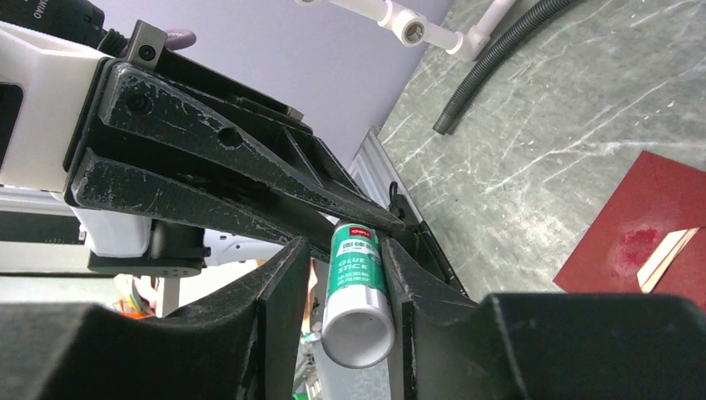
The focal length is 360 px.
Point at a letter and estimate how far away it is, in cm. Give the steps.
Position in the image: (666, 261)
Edges: (639, 288), (683, 230)
Size in the image = √((683 − 639)² + (288 − 230)²) = 73 px
Real size ≈ 6.5 cm
Depth = focal length × real size / size in the image = 360 × 6.5 / 73 = 32.1 cm
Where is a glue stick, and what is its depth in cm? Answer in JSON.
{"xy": [355, 283], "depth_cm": 11.6}
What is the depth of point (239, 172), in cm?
15.8
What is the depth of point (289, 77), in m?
0.66
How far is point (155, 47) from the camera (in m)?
0.14
